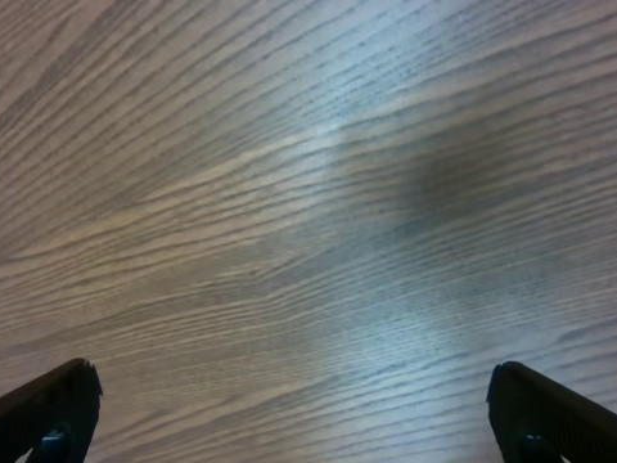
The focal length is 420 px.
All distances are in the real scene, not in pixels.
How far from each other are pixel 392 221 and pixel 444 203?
3.0 cm

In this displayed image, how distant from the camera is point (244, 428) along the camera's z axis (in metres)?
0.328

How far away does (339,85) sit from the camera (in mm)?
229

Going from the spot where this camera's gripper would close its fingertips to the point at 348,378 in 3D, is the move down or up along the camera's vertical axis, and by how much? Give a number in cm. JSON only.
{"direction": "down", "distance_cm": 6.7}

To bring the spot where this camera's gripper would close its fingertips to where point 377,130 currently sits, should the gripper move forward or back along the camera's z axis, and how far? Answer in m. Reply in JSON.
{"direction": "forward", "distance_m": 0.138}

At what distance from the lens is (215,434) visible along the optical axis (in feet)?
1.108

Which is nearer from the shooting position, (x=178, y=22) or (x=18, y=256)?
(x=178, y=22)

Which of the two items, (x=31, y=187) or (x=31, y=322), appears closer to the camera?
(x=31, y=187)

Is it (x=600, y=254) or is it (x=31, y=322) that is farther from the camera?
(x=31, y=322)

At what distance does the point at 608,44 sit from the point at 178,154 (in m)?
0.236

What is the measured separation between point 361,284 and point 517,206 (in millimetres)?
99

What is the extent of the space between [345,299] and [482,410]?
0.381ft

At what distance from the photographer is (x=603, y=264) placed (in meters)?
0.229

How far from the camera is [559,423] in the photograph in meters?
0.073

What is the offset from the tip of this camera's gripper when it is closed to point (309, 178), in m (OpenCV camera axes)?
(0.004, -0.066, 0.155)

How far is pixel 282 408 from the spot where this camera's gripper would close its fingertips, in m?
0.239

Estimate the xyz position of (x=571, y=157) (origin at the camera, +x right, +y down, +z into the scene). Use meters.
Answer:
(0.134, -0.038, 0.216)

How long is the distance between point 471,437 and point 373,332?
100mm

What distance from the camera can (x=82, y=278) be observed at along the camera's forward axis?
31.5 centimetres

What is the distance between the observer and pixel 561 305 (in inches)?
9.51

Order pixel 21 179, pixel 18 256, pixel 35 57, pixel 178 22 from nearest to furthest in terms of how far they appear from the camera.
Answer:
1. pixel 178 22
2. pixel 35 57
3. pixel 21 179
4. pixel 18 256

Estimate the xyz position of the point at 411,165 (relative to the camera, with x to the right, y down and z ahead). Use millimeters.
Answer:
(58, -37, 235)

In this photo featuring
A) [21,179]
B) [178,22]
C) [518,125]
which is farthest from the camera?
[21,179]

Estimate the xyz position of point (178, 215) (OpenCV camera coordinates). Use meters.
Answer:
(-0.088, -0.011, 0.279)

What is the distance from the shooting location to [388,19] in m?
0.214

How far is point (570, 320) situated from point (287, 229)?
0.568 feet

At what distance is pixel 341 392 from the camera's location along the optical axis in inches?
11.63
